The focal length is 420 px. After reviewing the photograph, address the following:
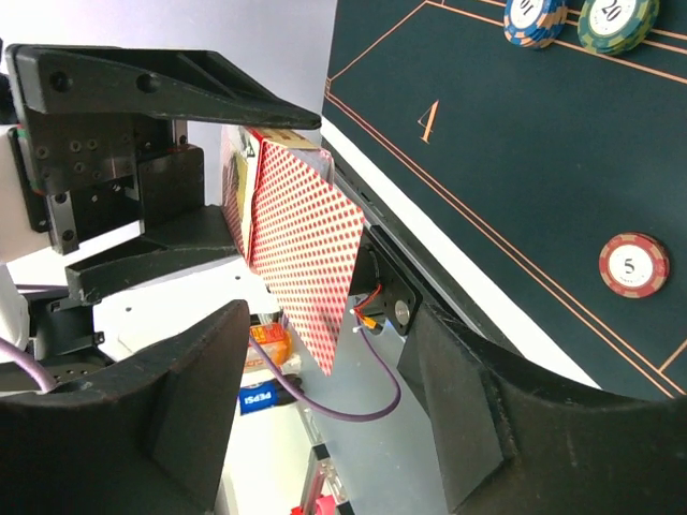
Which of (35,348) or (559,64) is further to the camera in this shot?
(35,348)

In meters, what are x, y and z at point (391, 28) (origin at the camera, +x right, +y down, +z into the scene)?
(0.057, -0.258, 0.475)

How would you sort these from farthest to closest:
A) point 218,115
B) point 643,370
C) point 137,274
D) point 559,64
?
point 559,64 > point 643,370 > point 137,274 > point 218,115

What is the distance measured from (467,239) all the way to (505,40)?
0.172 metres

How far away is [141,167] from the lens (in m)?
0.212

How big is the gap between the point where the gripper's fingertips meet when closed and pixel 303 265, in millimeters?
24

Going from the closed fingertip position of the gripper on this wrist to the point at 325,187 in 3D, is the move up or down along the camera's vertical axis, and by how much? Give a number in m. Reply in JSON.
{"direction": "up", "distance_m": 0.042}

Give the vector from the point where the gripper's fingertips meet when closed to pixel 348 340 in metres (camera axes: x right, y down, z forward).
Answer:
(0.015, 0.118, 0.536)

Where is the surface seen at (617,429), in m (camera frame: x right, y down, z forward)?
(0.031, 0.019, 0.047)

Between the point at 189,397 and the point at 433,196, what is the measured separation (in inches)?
15.27

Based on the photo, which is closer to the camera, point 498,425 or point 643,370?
point 498,425

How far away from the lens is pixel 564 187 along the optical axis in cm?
30.4

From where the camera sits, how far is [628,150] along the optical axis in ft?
0.856

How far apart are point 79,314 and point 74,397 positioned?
453mm

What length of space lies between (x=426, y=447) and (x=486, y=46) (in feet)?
1.449

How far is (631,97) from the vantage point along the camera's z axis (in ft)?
0.838

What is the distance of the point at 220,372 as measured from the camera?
0.115 metres

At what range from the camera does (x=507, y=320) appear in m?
0.371

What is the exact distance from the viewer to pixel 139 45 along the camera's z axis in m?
0.561

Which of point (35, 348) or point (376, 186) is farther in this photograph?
point (376, 186)

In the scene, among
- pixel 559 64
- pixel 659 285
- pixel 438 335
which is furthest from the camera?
pixel 559 64

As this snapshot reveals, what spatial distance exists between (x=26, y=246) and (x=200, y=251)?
79 millimetres

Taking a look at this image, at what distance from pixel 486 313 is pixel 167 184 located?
0.982 feet

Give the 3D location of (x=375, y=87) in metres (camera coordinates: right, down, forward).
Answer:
(0.042, -0.209, 0.521)

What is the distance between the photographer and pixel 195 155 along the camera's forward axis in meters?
0.236

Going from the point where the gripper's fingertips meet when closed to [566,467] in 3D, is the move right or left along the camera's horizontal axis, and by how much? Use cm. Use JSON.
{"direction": "right", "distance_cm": 3.4}

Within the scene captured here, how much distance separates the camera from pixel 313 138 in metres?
0.723
